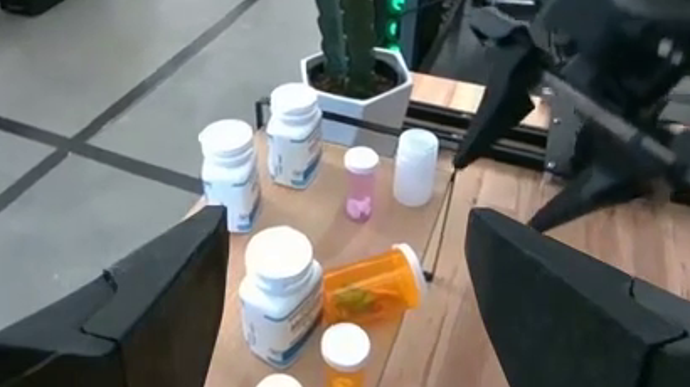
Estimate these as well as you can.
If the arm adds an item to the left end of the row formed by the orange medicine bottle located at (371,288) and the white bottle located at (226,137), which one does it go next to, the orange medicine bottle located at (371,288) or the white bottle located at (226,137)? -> the white bottle
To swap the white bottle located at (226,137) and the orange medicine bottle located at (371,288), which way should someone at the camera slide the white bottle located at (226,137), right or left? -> right
